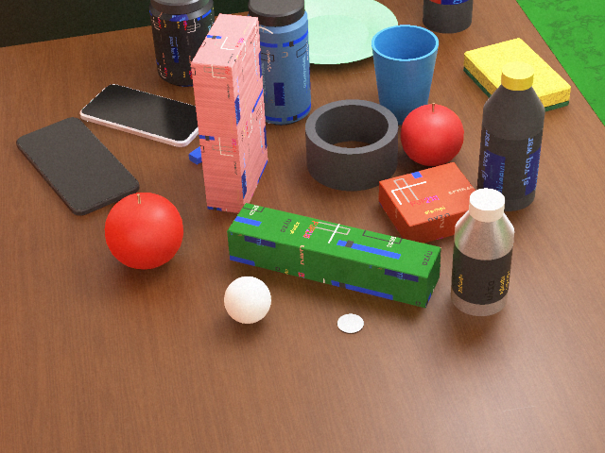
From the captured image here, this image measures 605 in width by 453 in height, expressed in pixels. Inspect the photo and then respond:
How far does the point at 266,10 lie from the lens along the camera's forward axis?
122.6 cm

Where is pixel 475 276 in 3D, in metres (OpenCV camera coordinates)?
(0.152, 0.045, 1.048)

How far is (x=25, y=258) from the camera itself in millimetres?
1160

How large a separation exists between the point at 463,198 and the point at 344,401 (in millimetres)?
264

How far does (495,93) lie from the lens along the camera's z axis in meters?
1.131

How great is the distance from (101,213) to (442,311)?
368 millimetres

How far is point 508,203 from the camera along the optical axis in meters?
1.181

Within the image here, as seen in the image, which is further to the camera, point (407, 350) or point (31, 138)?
point (31, 138)

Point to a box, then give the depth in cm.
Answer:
[335, 254], 109.0 cm

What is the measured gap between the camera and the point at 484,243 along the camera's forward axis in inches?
40.33

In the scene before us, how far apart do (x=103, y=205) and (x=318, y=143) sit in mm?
230

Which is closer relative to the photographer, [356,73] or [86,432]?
[86,432]

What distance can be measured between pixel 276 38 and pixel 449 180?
235 mm

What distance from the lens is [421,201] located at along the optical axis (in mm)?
1161

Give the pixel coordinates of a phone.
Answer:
(77, 166)

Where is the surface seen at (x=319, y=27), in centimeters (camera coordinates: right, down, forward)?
(2.2, -24.5, 145.8)

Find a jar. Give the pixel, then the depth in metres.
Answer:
(284, 58), 1.250 metres

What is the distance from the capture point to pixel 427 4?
4.705 ft

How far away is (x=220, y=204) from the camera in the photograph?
1.198 meters

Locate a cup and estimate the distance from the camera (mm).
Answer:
(404, 75), 1253 mm

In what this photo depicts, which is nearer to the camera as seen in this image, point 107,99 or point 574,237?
point 574,237
